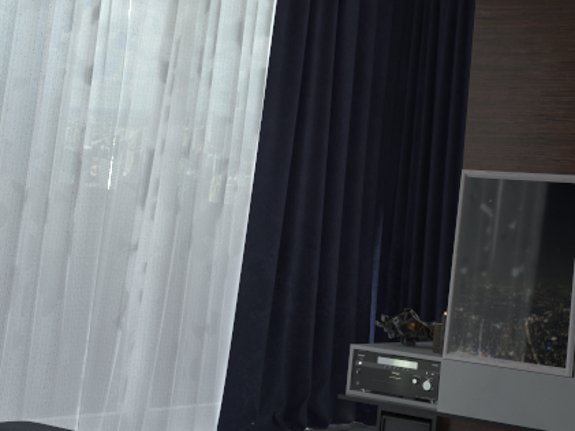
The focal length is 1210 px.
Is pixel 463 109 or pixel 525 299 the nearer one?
pixel 525 299

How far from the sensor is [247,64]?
212 inches

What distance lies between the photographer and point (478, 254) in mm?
4516

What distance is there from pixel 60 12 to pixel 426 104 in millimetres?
2401

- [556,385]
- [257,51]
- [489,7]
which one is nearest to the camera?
[556,385]

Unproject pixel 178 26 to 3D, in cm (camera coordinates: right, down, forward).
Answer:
(-46, -78, 498)

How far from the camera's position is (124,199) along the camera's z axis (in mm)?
4849

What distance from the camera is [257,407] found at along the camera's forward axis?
5595 millimetres

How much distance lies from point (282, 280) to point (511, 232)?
1.56 metres

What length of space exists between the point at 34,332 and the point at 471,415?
1.61 m

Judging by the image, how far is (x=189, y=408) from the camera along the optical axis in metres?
5.24

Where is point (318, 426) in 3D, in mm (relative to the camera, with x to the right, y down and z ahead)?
(157, 1001, 6024)

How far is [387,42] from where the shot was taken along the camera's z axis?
630 centimetres

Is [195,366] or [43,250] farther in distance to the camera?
[195,366]

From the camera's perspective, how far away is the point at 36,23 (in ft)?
14.3

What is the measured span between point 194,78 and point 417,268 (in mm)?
1818

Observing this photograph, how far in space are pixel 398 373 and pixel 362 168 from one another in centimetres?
166

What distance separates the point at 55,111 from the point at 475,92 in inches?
62.2

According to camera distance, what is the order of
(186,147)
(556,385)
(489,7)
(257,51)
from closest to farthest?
(556,385) → (489,7) → (186,147) → (257,51)

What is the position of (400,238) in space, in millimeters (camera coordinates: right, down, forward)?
(594, 115, 6377)

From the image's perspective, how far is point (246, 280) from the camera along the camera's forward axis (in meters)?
5.50

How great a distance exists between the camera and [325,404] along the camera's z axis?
6028mm

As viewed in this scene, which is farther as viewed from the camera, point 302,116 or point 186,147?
point 302,116
